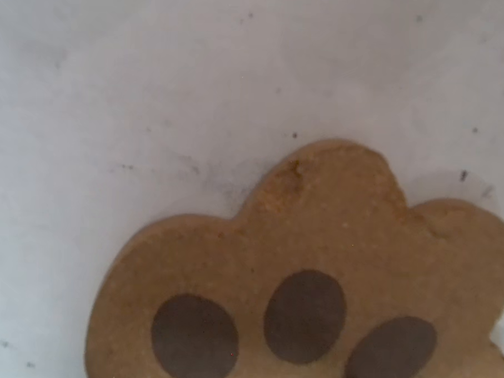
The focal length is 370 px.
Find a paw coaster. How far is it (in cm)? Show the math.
Location: (310, 239)
Edge pixels: (89, 321), (497, 321)
Span in the image = 497 - 89 = 408 px
Actual span: about 10.0 cm
Depth = focal length * actual span / span in the image = 370 * 10.0 / 408 = 9.1 cm
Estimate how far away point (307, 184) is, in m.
0.08
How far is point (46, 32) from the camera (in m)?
0.07
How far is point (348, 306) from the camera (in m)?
0.09
